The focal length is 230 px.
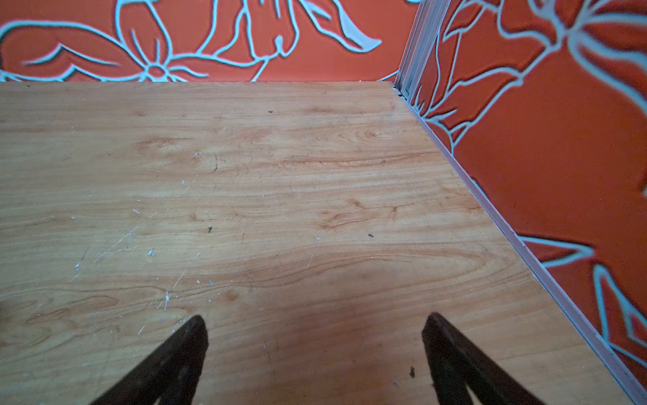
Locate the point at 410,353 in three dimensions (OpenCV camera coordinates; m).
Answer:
(0.067, 0.104, 0.159)

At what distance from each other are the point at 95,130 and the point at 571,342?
515 mm

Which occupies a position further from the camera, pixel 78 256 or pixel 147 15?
pixel 147 15

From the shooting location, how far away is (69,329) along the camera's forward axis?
6.05 inches

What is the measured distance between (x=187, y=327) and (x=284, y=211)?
149 millimetres

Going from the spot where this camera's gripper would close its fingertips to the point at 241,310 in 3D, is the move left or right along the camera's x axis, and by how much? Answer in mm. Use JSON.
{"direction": "left", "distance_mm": 55}

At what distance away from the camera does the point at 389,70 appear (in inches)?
18.10

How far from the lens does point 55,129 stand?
27.8 cm

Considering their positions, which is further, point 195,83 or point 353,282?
point 195,83

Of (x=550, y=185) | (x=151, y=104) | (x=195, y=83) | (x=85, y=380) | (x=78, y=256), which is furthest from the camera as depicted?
(x=195, y=83)

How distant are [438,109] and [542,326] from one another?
13.36 inches

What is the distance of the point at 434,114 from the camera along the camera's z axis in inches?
16.58

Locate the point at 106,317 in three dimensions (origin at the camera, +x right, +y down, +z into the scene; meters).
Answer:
(-0.148, 0.080, 0.160)

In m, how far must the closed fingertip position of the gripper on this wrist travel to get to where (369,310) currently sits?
0.097

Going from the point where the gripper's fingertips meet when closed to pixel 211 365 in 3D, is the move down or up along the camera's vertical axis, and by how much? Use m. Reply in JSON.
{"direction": "down", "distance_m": 0.053}

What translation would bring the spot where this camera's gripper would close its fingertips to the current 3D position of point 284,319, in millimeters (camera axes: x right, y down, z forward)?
(-22, 35, 73)

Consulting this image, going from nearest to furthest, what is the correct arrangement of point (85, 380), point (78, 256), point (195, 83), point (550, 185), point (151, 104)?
point (85, 380), point (78, 256), point (550, 185), point (151, 104), point (195, 83)

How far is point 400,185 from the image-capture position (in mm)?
262

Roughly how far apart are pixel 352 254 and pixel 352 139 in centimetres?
16.2

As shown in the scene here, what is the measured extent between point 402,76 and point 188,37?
15.48 inches

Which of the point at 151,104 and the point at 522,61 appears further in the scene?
the point at 151,104

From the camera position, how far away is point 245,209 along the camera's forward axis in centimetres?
22.6

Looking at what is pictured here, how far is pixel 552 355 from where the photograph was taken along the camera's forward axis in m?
0.165

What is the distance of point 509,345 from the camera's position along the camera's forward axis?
167mm

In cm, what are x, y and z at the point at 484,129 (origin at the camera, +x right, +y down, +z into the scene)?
(24.3, -9.0, 32.6)

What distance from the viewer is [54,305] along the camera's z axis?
0.530ft

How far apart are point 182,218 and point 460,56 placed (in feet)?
1.454
